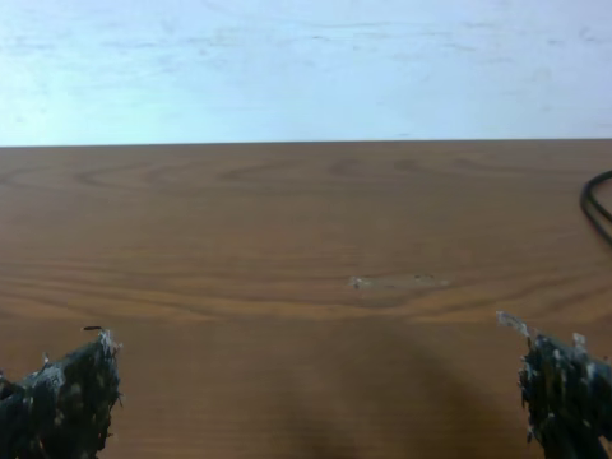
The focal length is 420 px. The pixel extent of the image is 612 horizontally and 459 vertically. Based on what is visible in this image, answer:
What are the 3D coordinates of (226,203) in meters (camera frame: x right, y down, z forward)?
(-0.090, -0.030, 0.467)

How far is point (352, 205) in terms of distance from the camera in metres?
0.452

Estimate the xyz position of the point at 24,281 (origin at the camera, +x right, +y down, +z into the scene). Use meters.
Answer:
(-0.250, 0.046, 0.367)

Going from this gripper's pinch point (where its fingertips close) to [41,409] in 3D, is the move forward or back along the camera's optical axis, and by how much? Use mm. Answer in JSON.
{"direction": "back", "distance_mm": 21}

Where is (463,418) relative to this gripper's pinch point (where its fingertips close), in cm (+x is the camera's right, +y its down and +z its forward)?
(9.4, 7.9, 15.1)

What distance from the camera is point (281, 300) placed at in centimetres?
33.7

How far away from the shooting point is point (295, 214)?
1.449ft

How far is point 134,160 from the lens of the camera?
0.571 metres

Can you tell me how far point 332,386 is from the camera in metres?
0.269

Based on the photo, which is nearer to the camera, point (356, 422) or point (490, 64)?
point (356, 422)

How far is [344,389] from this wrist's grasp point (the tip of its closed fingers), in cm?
18.6

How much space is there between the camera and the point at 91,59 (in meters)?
0.552

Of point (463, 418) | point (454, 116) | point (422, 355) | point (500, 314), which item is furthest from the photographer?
point (454, 116)

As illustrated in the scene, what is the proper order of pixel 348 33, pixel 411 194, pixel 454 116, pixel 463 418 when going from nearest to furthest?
pixel 463 418 → pixel 411 194 → pixel 348 33 → pixel 454 116

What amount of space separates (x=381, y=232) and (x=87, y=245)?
0.291 m

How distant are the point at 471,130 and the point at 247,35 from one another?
0.330 metres

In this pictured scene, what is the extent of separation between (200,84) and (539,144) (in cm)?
47.5

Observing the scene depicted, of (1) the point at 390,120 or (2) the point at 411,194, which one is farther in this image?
(1) the point at 390,120

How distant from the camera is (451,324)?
0.308 metres

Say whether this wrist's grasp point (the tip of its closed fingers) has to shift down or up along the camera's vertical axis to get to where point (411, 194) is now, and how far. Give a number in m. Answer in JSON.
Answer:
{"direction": "up", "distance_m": 0.074}

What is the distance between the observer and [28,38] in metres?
0.541

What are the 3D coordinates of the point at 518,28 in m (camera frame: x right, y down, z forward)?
(0.263, -0.249, 0.505)

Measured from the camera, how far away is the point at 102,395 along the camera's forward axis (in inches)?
3.66

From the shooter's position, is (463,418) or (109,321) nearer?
(463,418)

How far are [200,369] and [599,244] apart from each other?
14.52 inches

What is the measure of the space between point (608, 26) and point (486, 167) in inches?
8.89

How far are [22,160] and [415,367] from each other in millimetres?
602
